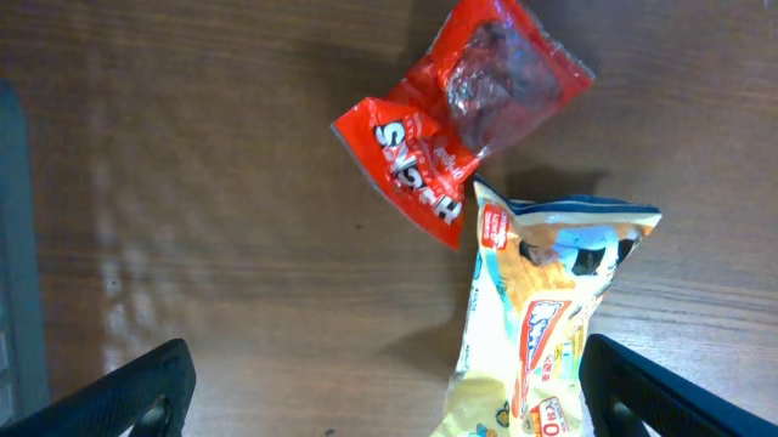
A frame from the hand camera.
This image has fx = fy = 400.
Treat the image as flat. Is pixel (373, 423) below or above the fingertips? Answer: below
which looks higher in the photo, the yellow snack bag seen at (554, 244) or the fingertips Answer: the yellow snack bag seen at (554, 244)
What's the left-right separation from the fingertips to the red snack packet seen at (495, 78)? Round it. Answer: right 0.07m
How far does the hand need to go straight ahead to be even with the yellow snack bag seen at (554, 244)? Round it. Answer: around 0.14m
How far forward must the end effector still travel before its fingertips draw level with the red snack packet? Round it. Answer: around 0.19m
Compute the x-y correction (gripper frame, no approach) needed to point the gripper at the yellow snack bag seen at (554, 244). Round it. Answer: right 0.10m, down 0.05m
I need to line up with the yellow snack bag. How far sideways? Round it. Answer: right 0.10m
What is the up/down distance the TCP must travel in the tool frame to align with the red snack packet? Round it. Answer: up 0.04m
